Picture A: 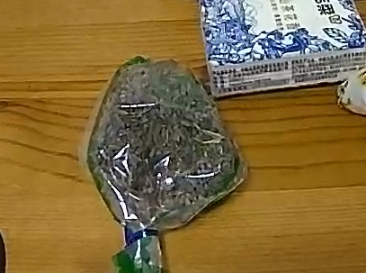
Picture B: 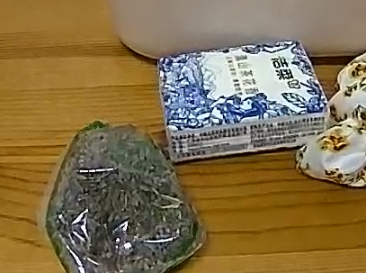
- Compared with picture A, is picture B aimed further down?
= no
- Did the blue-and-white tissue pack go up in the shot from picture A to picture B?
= no
